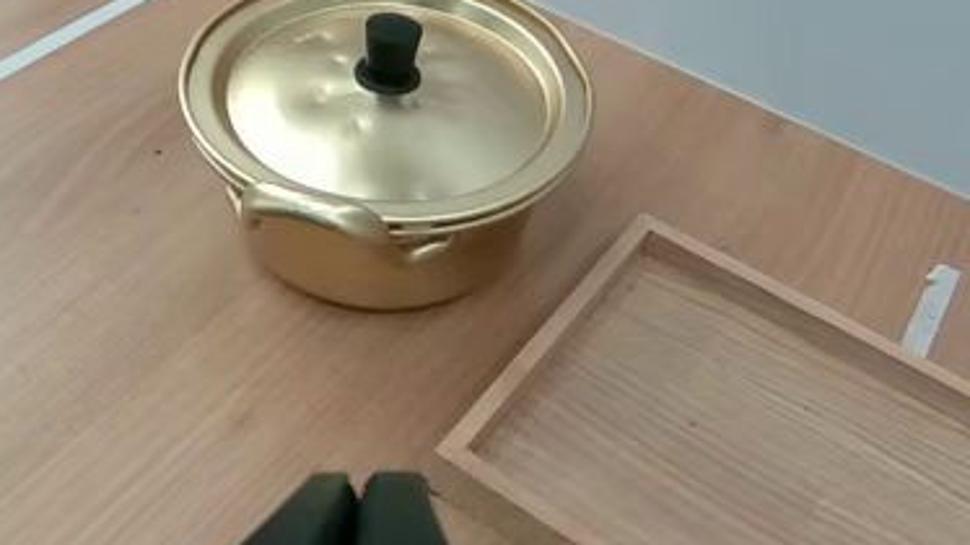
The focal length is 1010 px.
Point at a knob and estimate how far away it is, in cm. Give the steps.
Position in the image: (392, 45)
Opposite edges: (389, 11), (389, 94)
Size in the image = 94 - 11 = 83 px
Real size ≈ 3.3 cm
Distance from the camera = focal length · real size / size in the image = 1010 · 3.3 / 83 = 40.2 cm
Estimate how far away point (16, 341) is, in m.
0.393
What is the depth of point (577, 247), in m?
0.464
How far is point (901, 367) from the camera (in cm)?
40.6
